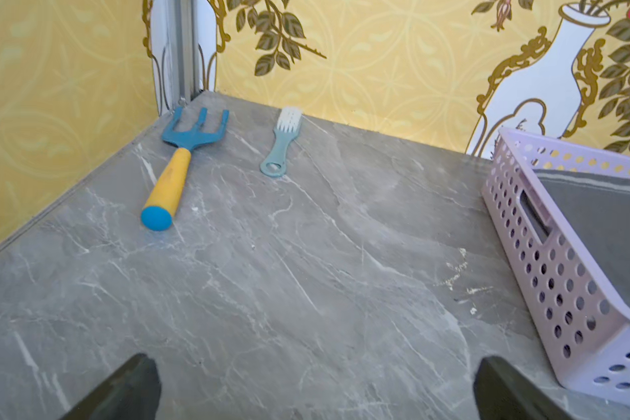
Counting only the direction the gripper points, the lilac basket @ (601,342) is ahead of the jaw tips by 8.1 cm.
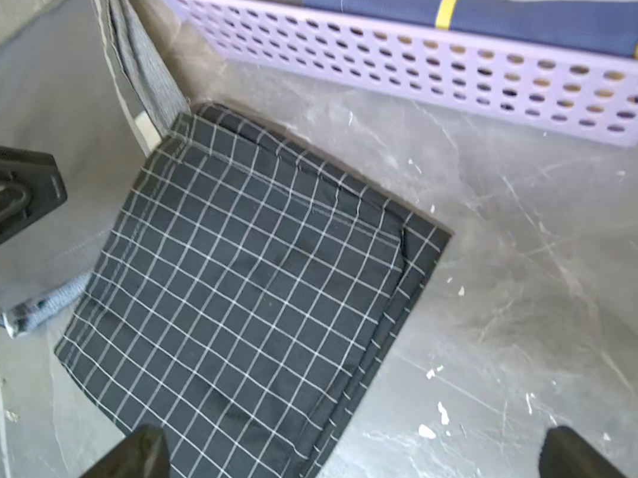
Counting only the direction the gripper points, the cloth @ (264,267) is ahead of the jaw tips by 16.9 cm.
